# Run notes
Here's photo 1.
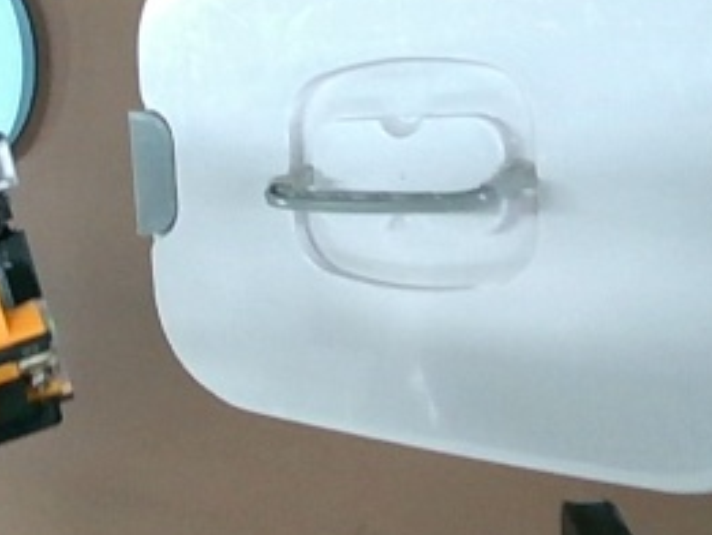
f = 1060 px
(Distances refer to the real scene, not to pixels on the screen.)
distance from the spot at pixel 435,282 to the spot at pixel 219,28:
16.2 cm
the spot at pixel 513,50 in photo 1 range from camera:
40.7 cm
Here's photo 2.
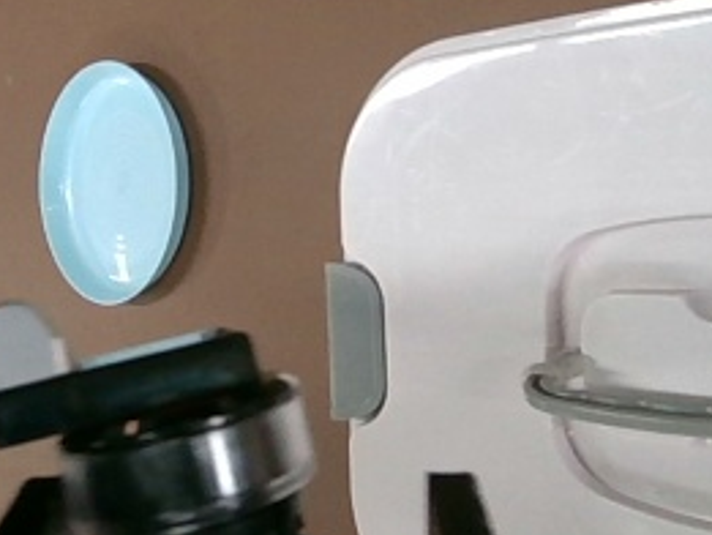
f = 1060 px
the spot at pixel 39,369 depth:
13.7 cm
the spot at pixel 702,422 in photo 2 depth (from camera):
32.3 cm
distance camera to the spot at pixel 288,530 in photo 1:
74.8 cm
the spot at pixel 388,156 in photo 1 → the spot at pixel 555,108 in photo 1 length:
8.1 cm
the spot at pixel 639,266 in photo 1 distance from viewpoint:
39.3 cm
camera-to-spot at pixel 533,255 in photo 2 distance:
38.3 cm
